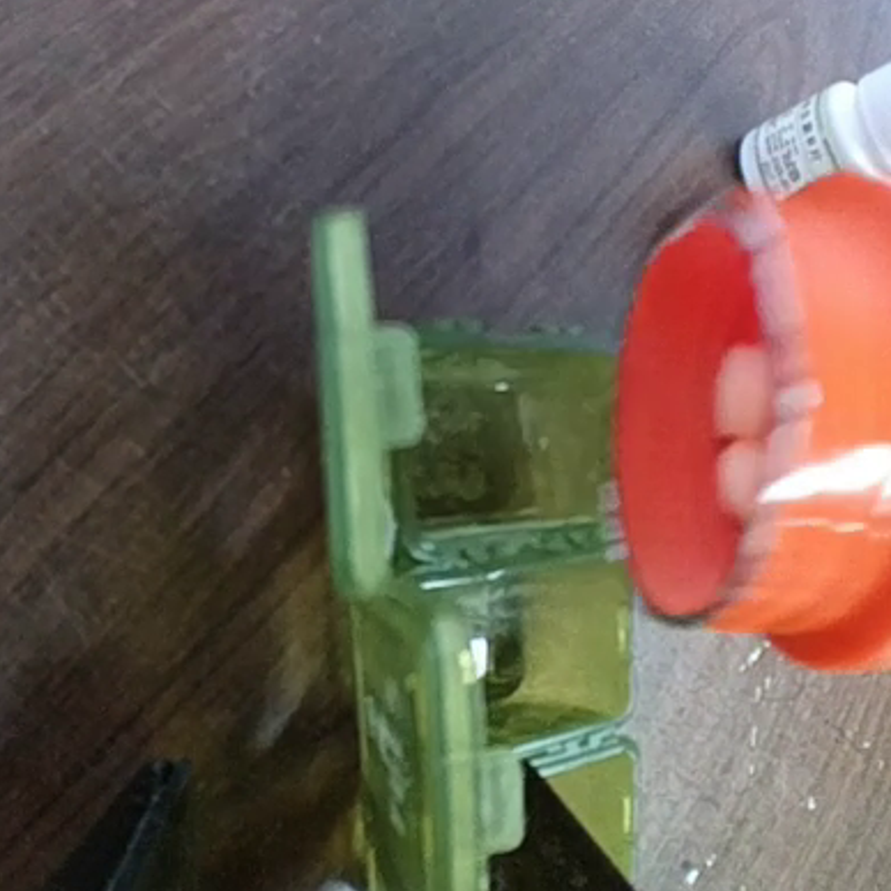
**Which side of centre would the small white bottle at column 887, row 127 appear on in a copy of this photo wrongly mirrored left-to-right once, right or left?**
left

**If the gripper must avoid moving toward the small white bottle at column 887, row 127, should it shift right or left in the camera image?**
left

